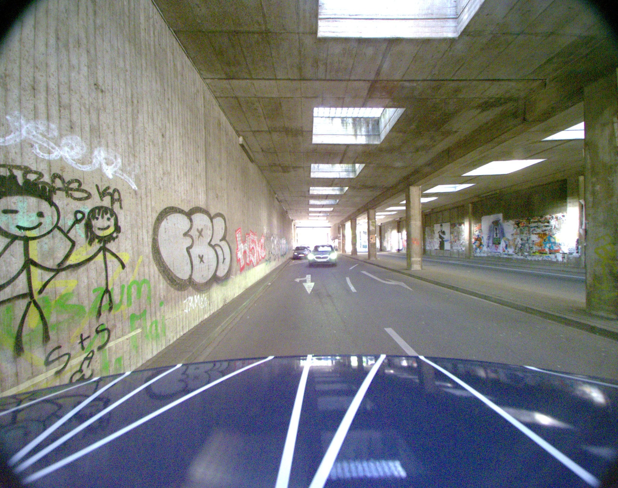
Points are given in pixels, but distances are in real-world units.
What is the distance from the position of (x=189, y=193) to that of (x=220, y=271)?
1.97 m

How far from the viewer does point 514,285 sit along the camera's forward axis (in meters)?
7.71

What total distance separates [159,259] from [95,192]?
1162 mm

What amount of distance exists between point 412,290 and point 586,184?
4567 mm

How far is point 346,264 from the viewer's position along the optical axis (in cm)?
1668

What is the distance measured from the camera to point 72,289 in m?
1.97

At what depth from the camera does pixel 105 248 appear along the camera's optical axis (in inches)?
89.2

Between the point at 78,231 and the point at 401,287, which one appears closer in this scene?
the point at 78,231

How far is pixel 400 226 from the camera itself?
3145 cm

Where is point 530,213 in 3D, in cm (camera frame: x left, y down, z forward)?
(-1320, -196, 1299)

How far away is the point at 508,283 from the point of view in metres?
7.97

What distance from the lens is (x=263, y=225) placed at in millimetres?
10536

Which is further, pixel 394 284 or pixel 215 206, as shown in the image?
pixel 394 284

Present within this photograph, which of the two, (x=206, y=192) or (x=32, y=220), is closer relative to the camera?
(x=32, y=220)

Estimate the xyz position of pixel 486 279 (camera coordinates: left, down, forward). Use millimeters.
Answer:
(-7355, 1371, 9028)

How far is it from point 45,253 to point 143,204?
4.18 feet

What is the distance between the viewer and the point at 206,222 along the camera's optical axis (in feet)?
15.1

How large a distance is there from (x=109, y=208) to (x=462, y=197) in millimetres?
20296

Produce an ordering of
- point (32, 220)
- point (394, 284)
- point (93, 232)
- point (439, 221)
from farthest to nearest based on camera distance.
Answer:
point (439, 221), point (394, 284), point (93, 232), point (32, 220)

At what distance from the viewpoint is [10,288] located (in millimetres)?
1547

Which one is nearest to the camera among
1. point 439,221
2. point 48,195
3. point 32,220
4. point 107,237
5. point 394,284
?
point 32,220

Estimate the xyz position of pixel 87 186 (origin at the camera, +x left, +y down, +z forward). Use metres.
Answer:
(2.18, -0.58, 2.12)

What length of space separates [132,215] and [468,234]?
21.4m
